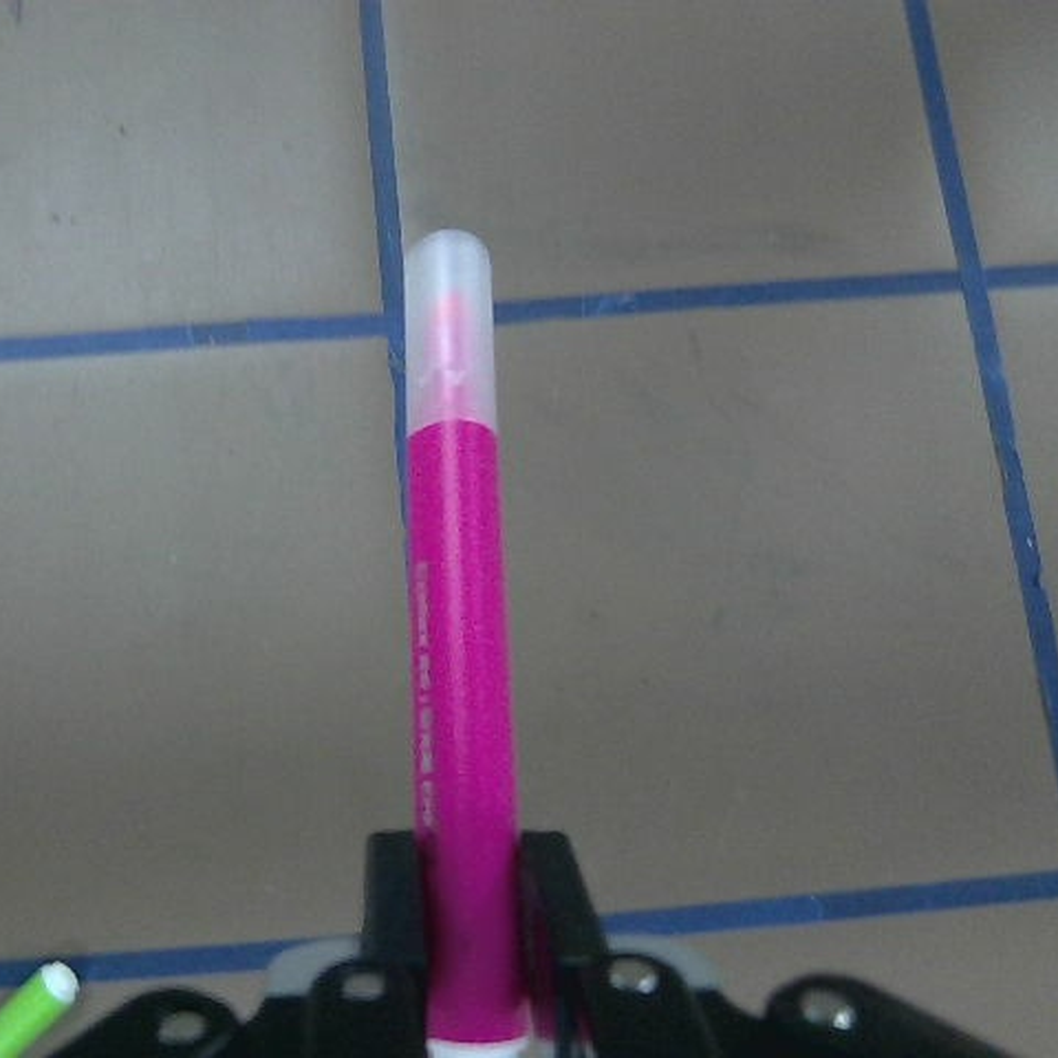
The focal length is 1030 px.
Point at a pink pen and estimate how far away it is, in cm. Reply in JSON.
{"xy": [463, 754], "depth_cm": 14.8}
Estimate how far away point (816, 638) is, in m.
0.398
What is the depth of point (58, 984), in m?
0.364
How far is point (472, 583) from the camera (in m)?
0.156
